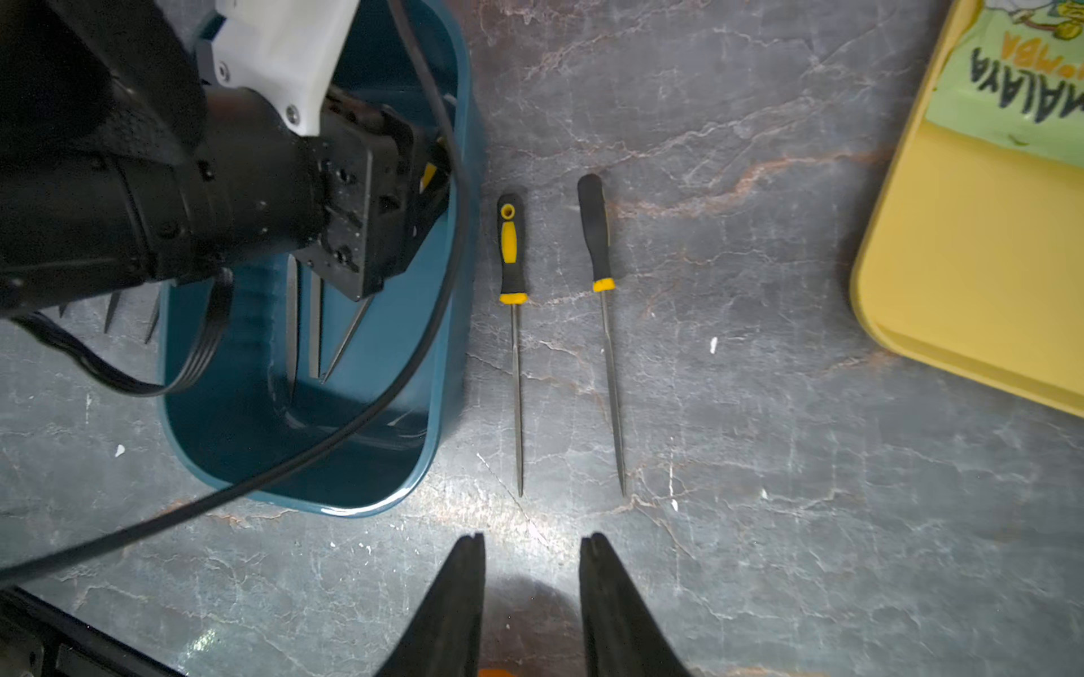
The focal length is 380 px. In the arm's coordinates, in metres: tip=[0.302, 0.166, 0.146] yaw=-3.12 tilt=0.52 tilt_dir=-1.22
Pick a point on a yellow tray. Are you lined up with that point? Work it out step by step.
Yellow tray: at (969, 269)
Going straight down, the gripper lands at: (575, 431)
Offset right in the picture ≈ 0.199 m
Offset up in the picture ≈ 0.085 m
Picture right, in the arm's axes = (cos(yaw), sin(yaw)) = (cos(-3.12), sin(-3.12)) = (-1.000, -0.022)
Picture up, in the arm's axes = (-sin(yaw), cos(yaw)) = (0.022, -1.000)
Move = offset right × picture right + offset up × picture up = 0.199 × (-1.000, -0.022) + 0.085 × (0.022, -1.000) = (-0.197, -0.089) m
New position = tip + move = (0.302, 0.166) + (-0.197, -0.089) = (0.105, 0.077) m
Length of the move = √((-0.197)² + (-0.089)²) = 0.216 m
Lined up (within 0.02 m)? 0.216 ≥ 0.02, so no
